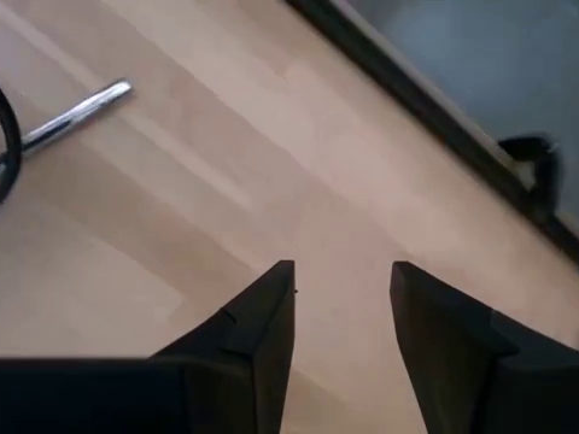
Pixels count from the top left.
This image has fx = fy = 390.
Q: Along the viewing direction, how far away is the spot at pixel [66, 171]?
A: ~301 millimeters
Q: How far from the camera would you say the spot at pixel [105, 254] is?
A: ~305 millimeters
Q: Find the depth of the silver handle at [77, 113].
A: ~302 millimeters
